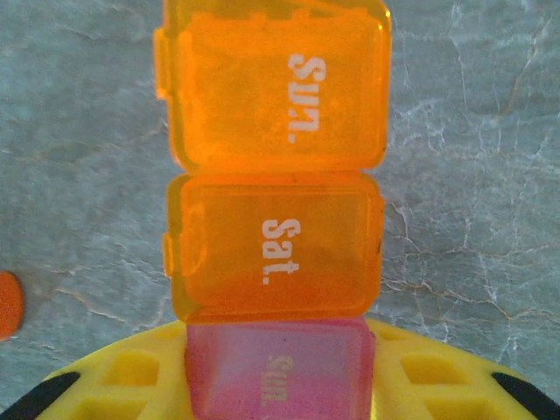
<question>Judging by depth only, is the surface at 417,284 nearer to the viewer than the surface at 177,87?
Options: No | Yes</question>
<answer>No</answer>
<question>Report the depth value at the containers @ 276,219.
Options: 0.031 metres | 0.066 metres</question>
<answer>0.066 metres</answer>
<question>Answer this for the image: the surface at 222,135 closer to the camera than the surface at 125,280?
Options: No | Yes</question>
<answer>Yes</answer>
